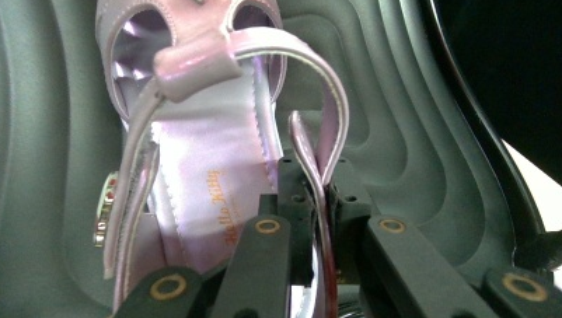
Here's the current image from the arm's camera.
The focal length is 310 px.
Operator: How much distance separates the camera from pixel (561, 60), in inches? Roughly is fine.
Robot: 42 in.
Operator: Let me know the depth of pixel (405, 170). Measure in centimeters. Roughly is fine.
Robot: 17 cm.
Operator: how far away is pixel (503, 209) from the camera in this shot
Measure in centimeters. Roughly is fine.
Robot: 18 cm.
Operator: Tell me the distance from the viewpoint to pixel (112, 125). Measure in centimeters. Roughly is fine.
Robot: 13 cm.
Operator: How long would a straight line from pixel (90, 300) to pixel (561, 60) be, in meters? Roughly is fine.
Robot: 1.46 m.
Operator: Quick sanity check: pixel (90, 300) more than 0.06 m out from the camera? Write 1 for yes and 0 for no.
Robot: 1
